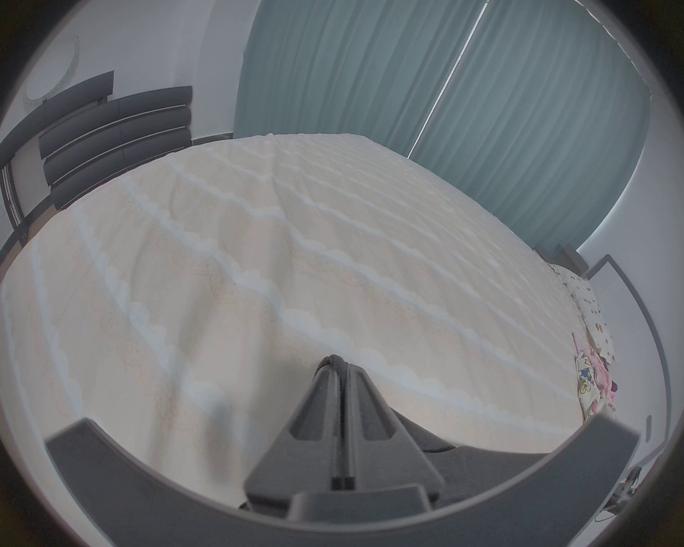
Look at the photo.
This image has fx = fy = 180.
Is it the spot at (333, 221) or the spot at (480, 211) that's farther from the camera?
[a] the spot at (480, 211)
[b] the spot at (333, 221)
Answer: a
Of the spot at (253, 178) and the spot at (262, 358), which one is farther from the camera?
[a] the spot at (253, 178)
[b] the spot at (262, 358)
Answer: a
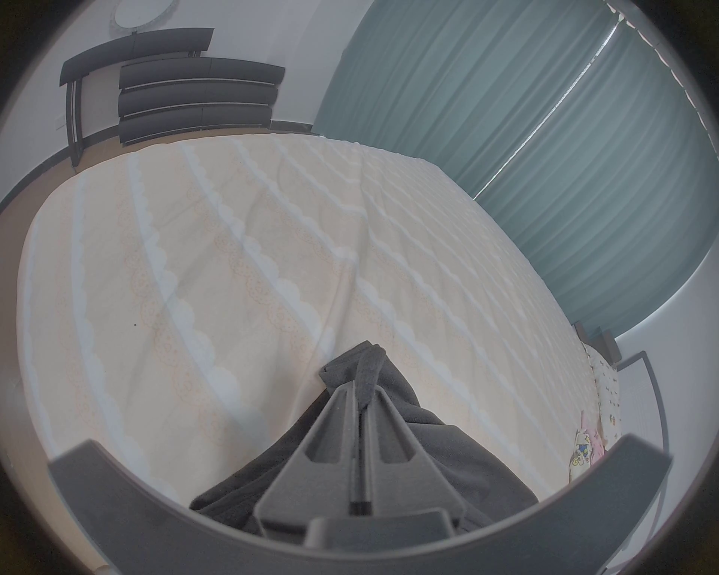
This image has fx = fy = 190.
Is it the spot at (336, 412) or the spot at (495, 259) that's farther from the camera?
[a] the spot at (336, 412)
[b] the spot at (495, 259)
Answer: b
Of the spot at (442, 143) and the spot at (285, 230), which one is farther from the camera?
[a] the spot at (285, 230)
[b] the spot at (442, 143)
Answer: b
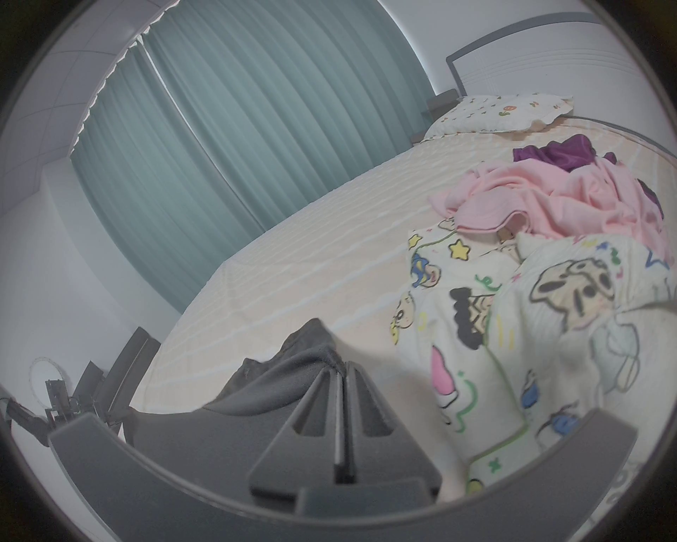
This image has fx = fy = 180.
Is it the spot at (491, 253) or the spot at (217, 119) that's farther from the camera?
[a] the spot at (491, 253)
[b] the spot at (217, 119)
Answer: b
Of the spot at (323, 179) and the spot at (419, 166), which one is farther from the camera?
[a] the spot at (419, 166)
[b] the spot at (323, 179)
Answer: b
